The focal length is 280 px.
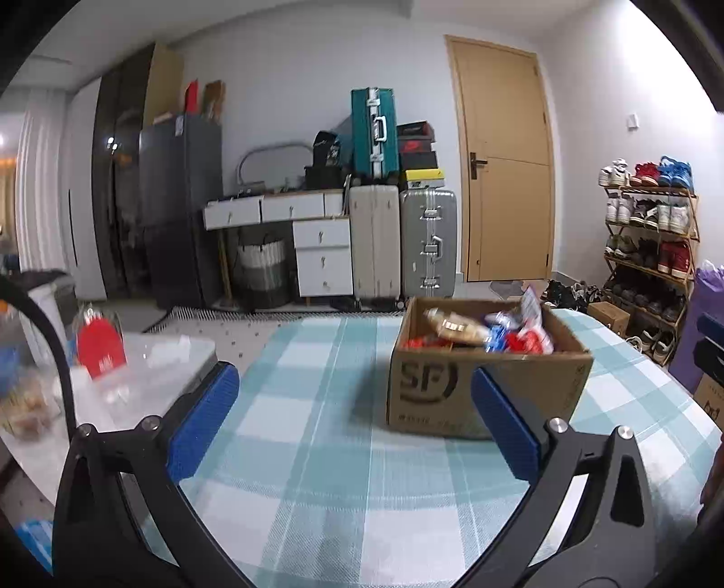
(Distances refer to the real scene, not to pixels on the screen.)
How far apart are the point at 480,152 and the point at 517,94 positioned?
109.6cm

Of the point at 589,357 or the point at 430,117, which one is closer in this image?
the point at 589,357

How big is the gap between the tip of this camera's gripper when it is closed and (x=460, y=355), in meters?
0.169

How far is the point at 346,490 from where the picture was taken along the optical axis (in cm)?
22.9

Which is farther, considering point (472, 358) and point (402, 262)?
point (402, 262)

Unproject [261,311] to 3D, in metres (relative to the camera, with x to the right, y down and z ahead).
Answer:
(-0.772, 0.219, 2.177)

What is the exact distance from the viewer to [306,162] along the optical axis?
2293 mm

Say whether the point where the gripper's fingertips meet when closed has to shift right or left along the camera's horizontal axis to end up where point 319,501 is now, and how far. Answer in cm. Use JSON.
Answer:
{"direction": "left", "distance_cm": 3.7}

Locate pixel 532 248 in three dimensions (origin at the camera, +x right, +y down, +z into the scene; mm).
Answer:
(2235, -458, 3005)

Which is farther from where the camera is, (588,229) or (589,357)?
(588,229)

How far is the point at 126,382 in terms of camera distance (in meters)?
0.506

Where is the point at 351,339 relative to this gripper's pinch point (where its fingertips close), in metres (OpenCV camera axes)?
(-0.009, 0.078, 0.435)

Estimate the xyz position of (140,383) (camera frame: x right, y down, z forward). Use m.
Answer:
(-0.555, 0.253, 0.518)

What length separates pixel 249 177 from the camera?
2332 mm

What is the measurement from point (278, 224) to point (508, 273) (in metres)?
2.697

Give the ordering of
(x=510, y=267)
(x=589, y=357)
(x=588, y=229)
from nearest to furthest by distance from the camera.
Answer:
(x=589, y=357)
(x=588, y=229)
(x=510, y=267)

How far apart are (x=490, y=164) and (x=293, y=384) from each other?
3197 mm

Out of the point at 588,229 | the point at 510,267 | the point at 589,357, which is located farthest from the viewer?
the point at 510,267

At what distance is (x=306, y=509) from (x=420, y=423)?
0.544ft

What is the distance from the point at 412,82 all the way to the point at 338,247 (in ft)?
6.326

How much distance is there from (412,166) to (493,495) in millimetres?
2395

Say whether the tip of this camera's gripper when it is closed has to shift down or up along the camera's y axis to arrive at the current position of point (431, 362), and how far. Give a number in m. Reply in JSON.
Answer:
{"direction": "down", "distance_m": 0.044}

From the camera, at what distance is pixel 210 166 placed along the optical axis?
2.038 metres

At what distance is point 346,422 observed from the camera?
1.096ft

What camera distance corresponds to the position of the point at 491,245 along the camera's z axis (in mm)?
2989

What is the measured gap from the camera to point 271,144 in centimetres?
227.9

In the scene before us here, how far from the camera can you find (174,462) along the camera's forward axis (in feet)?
0.170
